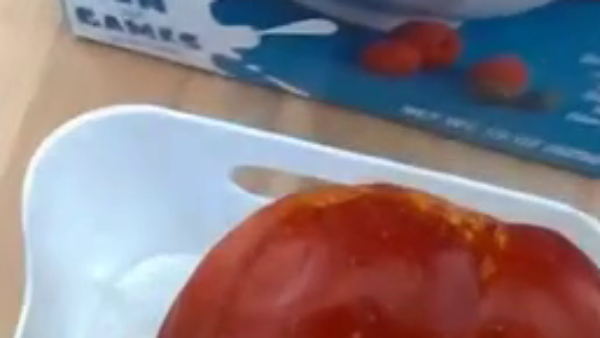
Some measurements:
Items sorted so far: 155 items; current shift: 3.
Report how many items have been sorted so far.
155 items
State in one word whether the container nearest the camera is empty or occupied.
Occupied
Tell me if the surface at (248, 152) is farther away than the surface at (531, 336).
Yes
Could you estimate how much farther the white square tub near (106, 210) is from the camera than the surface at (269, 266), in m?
0.110 meters
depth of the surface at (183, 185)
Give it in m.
0.192 meters
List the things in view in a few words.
Tomato-like red object, white tub, printed blue box, wooden surface
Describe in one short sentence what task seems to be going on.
A tomato-like object seems to be being put into or taken out of a white tub.
